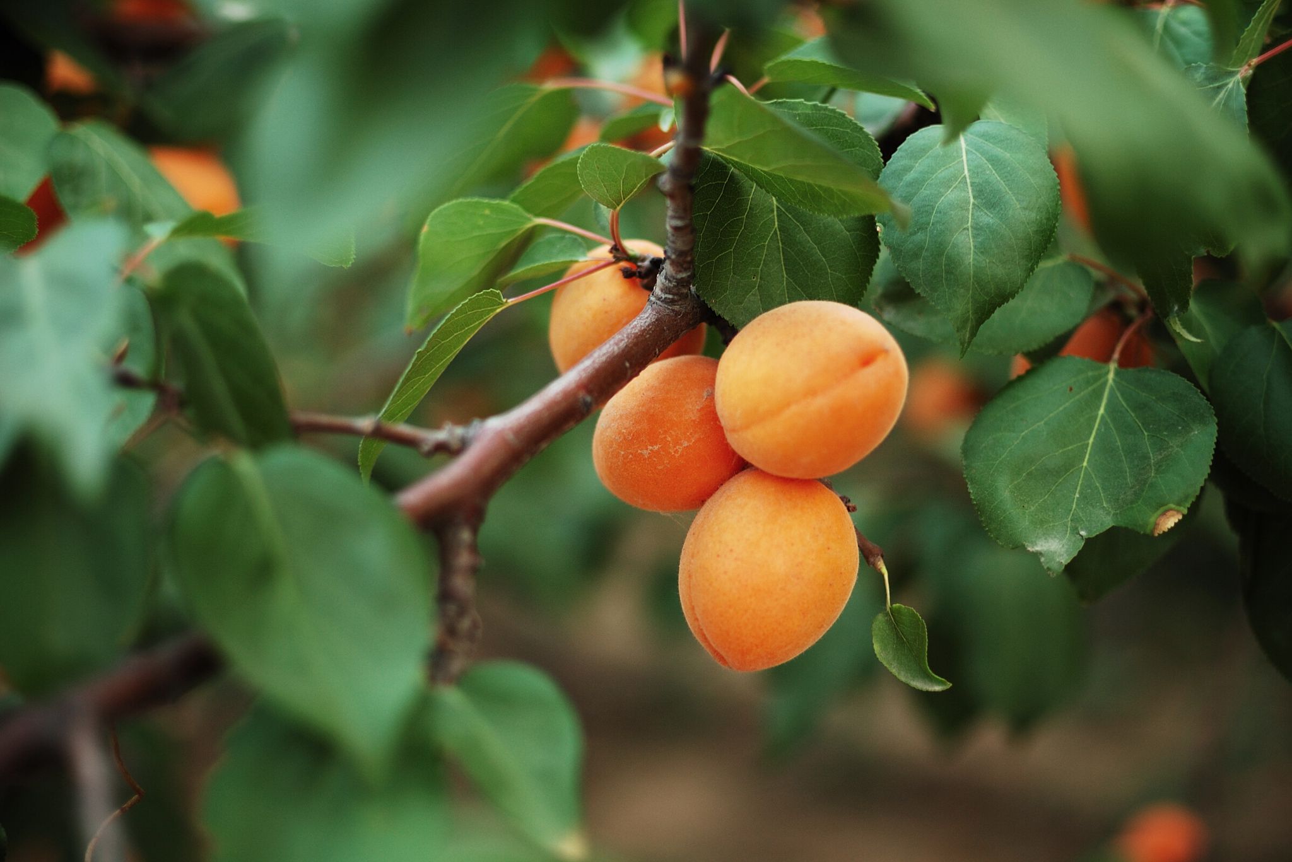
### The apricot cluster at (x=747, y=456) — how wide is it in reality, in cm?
7.2 centimetres

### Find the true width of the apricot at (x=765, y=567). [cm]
I'd put it at 4.1 centimetres.

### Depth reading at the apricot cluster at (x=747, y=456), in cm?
Estimated at 28.1 centimetres.

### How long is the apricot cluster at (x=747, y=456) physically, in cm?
That's around 10.2 centimetres.

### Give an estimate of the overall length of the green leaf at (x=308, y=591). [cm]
Around 6.0 centimetres, longest side.

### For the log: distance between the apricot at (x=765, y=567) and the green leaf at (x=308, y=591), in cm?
About 10.8 centimetres apart.

